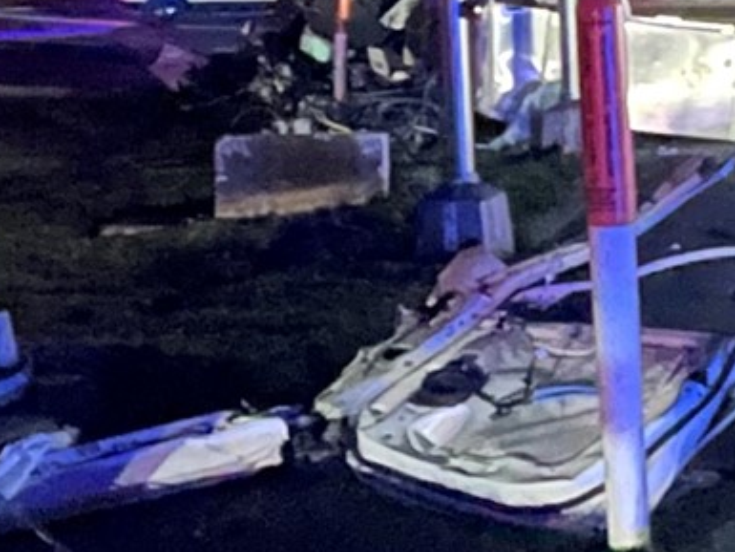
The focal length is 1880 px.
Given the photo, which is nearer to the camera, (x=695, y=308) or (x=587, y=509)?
(x=587, y=509)

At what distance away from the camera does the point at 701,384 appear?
5.44 meters

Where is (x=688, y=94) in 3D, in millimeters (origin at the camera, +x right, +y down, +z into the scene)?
(2088, -1185, 12473)

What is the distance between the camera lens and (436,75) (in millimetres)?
13216

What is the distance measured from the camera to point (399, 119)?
1302 centimetres

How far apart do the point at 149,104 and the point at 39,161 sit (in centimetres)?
321

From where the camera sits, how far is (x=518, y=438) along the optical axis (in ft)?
17.5

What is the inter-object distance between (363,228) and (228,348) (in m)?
2.87

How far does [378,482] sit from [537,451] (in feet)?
1.54

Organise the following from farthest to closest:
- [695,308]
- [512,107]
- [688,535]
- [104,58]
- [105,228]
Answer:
1. [104,58]
2. [512,107]
3. [105,228]
4. [695,308]
5. [688,535]

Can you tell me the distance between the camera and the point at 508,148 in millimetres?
12502

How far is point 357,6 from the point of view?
14.4 metres

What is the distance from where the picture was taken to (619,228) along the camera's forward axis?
441 centimetres

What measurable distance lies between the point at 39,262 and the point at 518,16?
488cm

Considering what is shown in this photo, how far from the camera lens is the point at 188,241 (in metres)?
9.68

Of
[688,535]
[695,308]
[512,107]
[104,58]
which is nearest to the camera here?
[688,535]

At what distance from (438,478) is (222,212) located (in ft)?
17.6

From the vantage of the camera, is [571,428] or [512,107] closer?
[571,428]

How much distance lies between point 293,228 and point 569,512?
5.03m

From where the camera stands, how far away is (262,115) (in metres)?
13.4

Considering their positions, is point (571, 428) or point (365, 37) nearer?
point (571, 428)

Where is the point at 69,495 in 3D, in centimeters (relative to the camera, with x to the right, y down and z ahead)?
(-83, 61, 522)

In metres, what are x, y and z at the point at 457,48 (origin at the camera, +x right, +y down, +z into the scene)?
(0.42, -1.07, 8.95)
